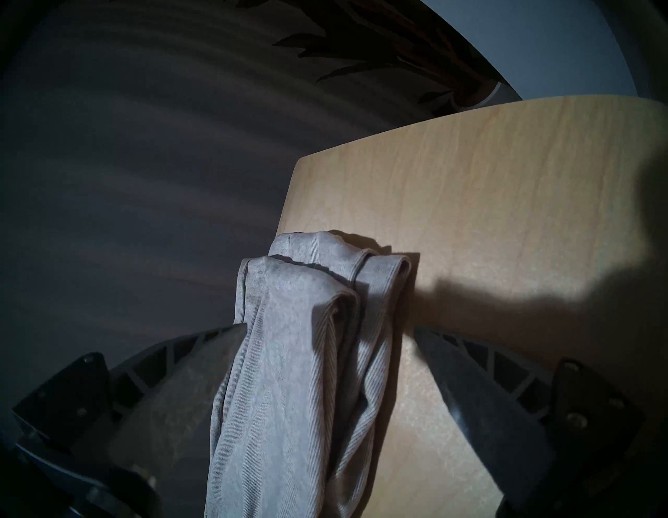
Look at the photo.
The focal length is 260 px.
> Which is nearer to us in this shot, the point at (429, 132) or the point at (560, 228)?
The point at (560, 228)
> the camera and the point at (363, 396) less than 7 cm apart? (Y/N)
N
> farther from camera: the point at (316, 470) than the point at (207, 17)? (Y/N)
N
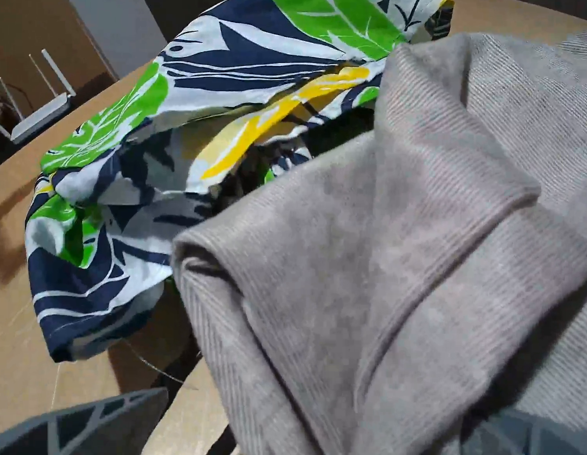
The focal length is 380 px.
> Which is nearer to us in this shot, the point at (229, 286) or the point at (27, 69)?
The point at (229, 286)
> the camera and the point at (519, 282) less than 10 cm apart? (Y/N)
Y
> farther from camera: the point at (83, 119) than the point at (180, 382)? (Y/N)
Y
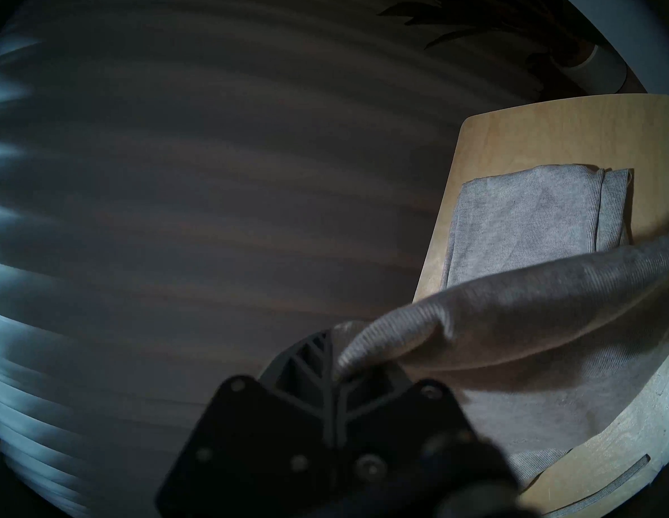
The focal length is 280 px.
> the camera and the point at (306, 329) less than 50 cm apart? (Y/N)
N
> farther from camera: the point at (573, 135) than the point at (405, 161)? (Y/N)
N
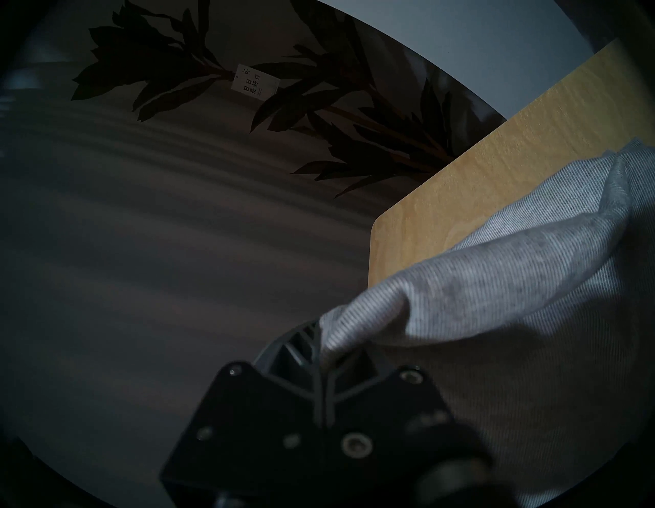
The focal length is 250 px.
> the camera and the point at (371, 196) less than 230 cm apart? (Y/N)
Y
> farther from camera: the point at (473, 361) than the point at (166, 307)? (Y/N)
N
